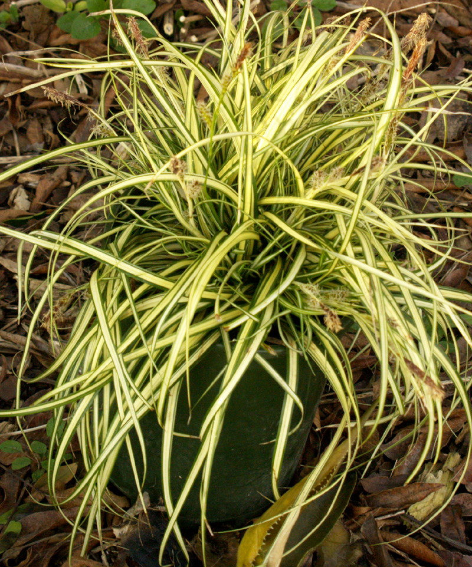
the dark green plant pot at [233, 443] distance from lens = 57.6 cm
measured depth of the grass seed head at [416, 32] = 48.8 cm
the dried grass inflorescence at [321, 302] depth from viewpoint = 47.8 cm
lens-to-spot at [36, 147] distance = 89.0 cm
